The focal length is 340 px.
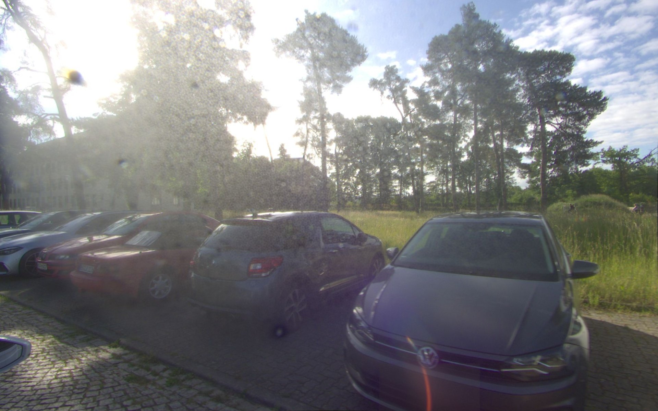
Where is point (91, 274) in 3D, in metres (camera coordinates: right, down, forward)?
(-3.67, 0.93, 5.20)

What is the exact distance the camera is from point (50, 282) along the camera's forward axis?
721 centimetres

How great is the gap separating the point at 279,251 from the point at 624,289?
17.2 feet

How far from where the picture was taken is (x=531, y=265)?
299 centimetres

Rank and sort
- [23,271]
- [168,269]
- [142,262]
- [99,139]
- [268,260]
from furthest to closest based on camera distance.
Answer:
[99,139] > [23,271] > [168,269] > [142,262] > [268,260]

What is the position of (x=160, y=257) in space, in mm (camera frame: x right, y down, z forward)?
(-2783, 726, 5547)

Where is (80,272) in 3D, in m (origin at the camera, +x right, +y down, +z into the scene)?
(-3.99, 0.94, 5.40)

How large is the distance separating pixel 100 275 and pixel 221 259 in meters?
2.38

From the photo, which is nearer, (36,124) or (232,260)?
(232,260)

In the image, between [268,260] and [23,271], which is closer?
[268,260]

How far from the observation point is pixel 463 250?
165 inches

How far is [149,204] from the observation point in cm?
6418

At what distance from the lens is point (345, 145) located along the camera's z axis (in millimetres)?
58543

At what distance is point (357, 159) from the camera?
2128 inches

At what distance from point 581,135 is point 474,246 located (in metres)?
43.3

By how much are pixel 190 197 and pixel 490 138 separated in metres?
40.7

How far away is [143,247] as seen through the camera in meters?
5.69

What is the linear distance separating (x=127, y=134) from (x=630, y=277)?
16.9 m

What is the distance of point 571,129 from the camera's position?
3977 cm

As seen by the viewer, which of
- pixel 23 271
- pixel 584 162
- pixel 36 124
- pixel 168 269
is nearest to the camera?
pixel 168 269

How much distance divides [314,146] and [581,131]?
3802cm

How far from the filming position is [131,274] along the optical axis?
5.19m

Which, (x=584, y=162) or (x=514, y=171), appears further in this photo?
(x=514, y=171)
